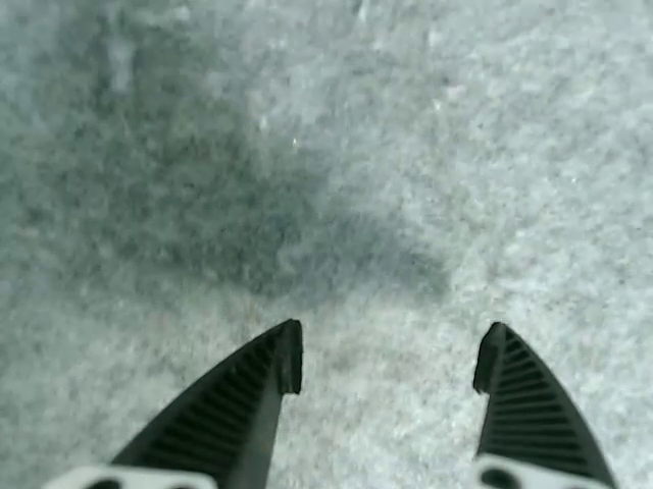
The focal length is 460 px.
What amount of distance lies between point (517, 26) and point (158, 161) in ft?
0.366

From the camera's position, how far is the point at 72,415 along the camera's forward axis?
0.461ft

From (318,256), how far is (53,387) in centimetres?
9.0

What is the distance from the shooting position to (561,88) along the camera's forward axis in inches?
5.39

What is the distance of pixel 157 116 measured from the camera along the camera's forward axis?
0.434 ft

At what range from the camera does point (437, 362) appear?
143 mm

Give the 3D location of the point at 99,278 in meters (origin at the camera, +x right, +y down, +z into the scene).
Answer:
(-0.070, 0.010, 0.136)

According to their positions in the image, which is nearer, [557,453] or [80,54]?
[557,453]

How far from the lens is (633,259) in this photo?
14.2cm

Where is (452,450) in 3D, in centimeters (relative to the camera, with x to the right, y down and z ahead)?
(3.6, 6.5, 14.6)

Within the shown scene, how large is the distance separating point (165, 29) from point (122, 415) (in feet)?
0.376

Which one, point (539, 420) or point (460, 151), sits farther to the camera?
point (460, 151)

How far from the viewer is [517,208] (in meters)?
0.139

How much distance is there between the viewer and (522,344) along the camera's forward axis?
0.359 feet

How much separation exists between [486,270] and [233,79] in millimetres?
94

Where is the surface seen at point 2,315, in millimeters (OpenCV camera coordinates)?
(-100, 21, 137)

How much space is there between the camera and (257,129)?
133mm

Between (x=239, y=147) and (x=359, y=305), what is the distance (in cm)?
5.9

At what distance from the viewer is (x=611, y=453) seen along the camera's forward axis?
149mm

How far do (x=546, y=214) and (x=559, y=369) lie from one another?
1.94 inches

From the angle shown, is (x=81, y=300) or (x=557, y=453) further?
(x=81, y=300)
